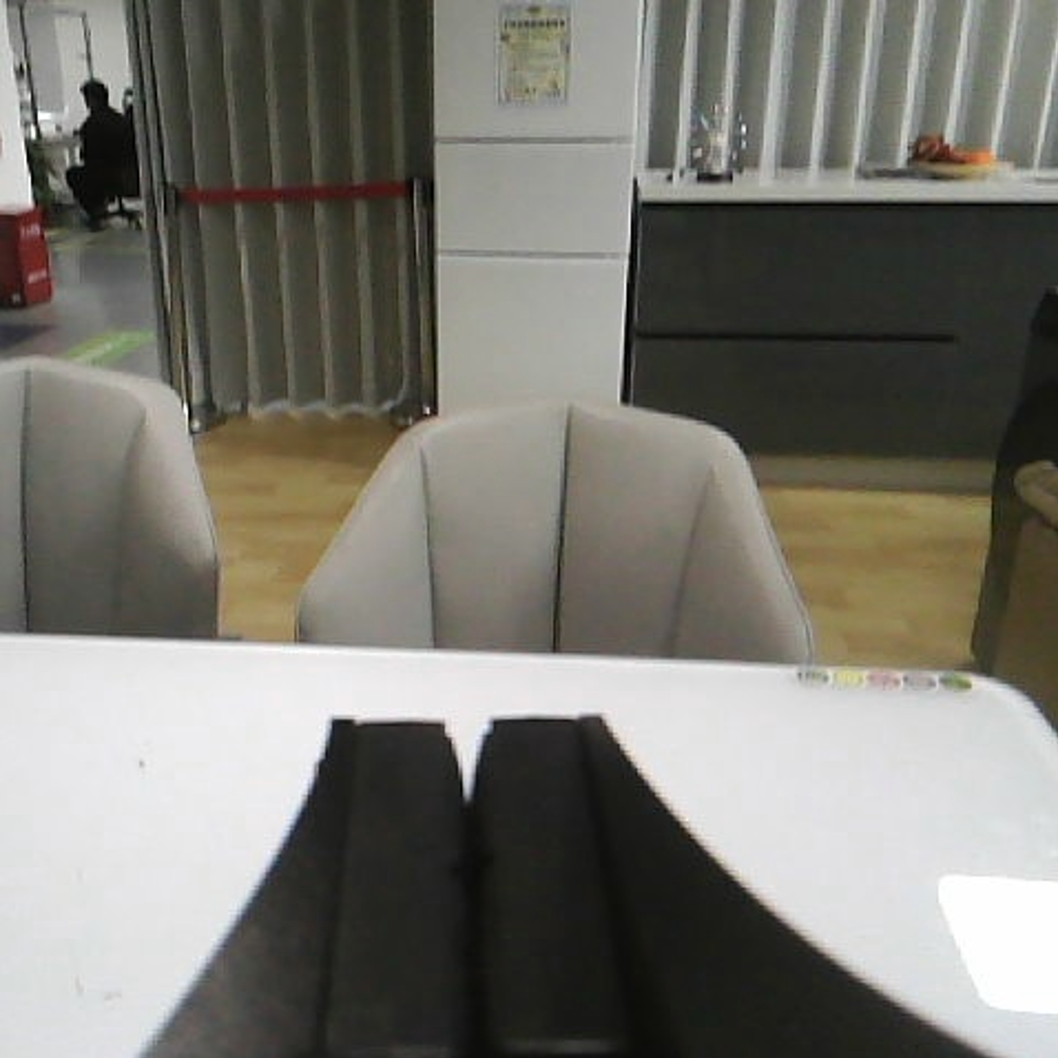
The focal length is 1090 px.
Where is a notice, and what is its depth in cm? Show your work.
Position in the image: (550, 65)
Edge pixels: (499, 54), (569, 54)
Size in pixels = 569 - 499 = 70 px
Physical size ~ 19.7 cm
Depth = focal length * physical size / size in pixels = 1090 * 19.7 / 70 = 306.8 cm
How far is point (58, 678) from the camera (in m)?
0.913
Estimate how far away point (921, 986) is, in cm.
59.9
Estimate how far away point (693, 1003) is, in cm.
7.4
